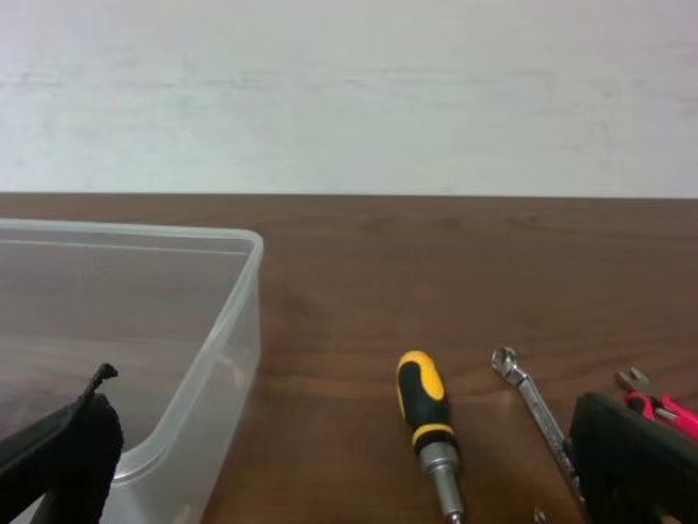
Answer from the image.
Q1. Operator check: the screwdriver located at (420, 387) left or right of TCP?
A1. Right.

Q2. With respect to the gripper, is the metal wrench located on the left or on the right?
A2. Right.

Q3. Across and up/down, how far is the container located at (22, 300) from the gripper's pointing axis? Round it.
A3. 9 inches to the left, 4 inches down.

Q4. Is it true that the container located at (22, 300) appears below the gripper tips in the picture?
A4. No.

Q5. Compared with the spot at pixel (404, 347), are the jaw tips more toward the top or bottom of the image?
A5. Bottom.

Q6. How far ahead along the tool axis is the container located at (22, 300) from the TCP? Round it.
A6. 9 inches.

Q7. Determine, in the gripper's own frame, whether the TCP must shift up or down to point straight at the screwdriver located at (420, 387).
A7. Down.

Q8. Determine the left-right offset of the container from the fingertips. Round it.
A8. 9 inches to the left.

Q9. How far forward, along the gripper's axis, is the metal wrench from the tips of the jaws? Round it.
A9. 8 inches.

